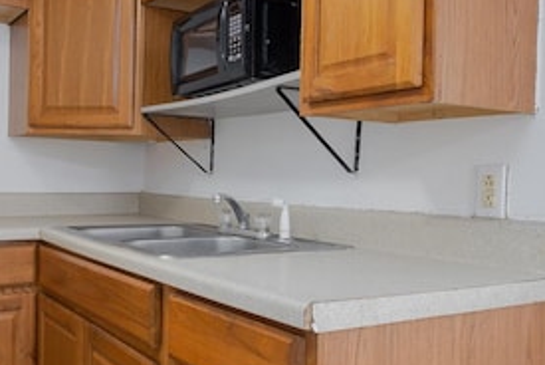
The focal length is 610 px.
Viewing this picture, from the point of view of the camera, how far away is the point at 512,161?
136 cm

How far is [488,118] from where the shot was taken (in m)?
1.41

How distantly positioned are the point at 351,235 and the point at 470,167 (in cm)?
40

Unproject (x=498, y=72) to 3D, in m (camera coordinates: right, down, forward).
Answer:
(0.45, -0.22, 1.26)

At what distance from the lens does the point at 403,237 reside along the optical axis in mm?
1564

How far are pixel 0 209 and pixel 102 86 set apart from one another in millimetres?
746

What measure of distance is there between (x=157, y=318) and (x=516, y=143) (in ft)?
2.83

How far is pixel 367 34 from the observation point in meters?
1.25

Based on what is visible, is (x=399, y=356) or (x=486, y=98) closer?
(x=399, y=356)

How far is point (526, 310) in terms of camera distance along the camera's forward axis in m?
1.20

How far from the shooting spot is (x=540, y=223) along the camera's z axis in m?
1.31

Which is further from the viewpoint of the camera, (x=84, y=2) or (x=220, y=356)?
(x=84, y=2)

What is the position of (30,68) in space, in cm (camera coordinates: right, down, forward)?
(-95, -45, 232)

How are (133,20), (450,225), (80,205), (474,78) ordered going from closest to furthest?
(474,78)
(450,225)
(133,20)
(80,205)

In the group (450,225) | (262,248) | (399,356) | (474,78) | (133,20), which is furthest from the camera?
(133,20)

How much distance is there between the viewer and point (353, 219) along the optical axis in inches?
67.4

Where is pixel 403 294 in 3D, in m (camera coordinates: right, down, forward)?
(0.21, 0.18, 1.00)

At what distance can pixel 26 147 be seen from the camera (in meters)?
2.58

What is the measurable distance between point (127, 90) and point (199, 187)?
0.48 meters

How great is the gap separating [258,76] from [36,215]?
142 centimetres

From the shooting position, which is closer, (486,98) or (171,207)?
(486,98)

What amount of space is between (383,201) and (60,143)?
1.62m

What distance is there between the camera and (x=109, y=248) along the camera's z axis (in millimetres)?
1542
